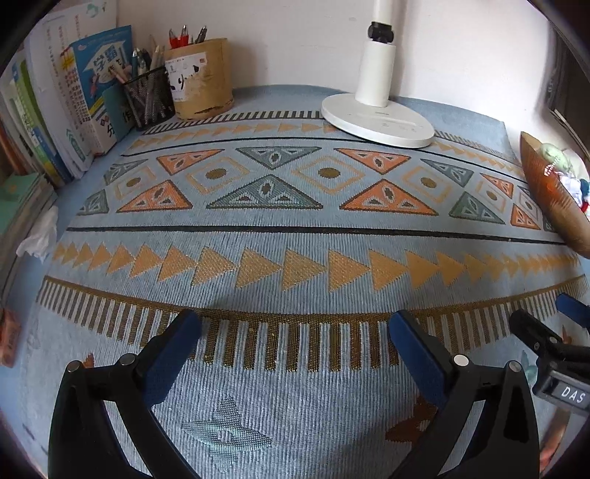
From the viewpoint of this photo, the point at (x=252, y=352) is 0.10 m away.
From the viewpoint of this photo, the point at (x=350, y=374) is 0.10 m away.
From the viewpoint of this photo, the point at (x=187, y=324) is 0.09 m away.
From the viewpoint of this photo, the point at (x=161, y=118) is 0.28 m away.
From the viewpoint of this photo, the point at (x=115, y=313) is 0.11 m away.
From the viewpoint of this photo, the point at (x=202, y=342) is 0.11 m away.
